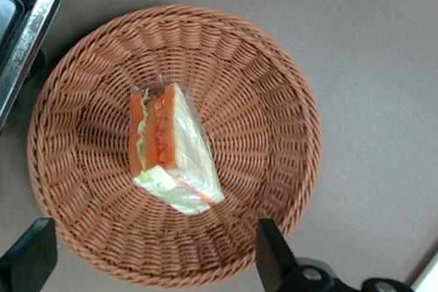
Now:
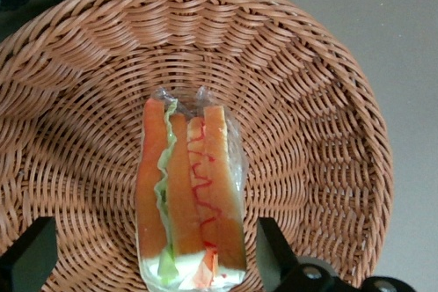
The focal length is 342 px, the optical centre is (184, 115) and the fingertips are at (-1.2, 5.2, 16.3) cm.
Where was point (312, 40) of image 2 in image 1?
[234, 31]
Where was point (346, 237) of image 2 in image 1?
[294, 172]
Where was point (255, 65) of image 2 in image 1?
[207, 51]
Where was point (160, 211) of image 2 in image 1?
[138, 154]
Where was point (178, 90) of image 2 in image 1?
[148, 81]
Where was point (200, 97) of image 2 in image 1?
[162, 81]
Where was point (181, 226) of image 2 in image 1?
[148, 158]
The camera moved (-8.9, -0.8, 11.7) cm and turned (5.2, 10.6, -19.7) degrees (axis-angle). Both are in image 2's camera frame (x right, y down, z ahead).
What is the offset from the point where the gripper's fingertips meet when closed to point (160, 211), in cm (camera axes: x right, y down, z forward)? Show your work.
Same point in image 1: (138, 154)
Lens distortion: small
Without the rotation = (138, 154) rotated by (-5.2, -10.6, 19.7) degrees = (55, 158)
Parallax in x = 55 - 160 = -105 px
Pixels from centre = 55 - 184 = -129 px
Depth = (focal length * move right - pixels from centre * move ahead) / parallax = (342 * (-8.9) - (-129) * 11.7) / (-105) = (-3043.8 - (-1509.3)) / (-105) = -1534.5 / (-105) = 14.6 cm
Right of the camera = (x - centre x) * depth / focal length = (160 - 184) * 14.6 / 342 = -1.0 cm
Down from the camera = (y - centre y) * depth / focal length = (211 - 115) * 14.6 / 342 = 4.1 cm
From the fingertips = (right, down, depth) - fingertips = (-1.0, 4.1, 14.6) - (-1.2, 5.2, 16.3) = (0.2, -1.1, -1.7) cm
Would closing now pinch that exact spot? maybe
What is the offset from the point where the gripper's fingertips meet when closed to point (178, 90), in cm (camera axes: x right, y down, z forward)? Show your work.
Same point in image 1: (148, 81)
Lens distortion: small
Without the rotation = (148, 81) rotated by (-5.2, -10.6, 19.7) degrees = (93, 90)
Parallax in x = 93 - 178 = -85 px
Pixels from centre = 93 - 184 = -91 px
Depth = (focal length * move right - pixels from centre * move ahead) / parallax = (342 * (-8.9) - (-91) * 11.7) / (-85) = (-3043.8 - (-1064.7)) / (-85) = -1979.1 / (-85) = 23.3 cm
Right of the camera = (x - centre x) * depth / focal length = (178 - 184) * 23.3 / 342 = -0.4 cm
Down from the camera = (y - centre y) * depth / focal length = (90 - 115) * 23.3 / 342 = -1.7 cm
From the fingertips = (right, down, depth) - fingertips = (-0.4, -1.7, 23.3) - (-1.2, 5.2, 16.3) = (0.8, -6.9, 7.0) cm
Would closing now pinch that exact spot? no
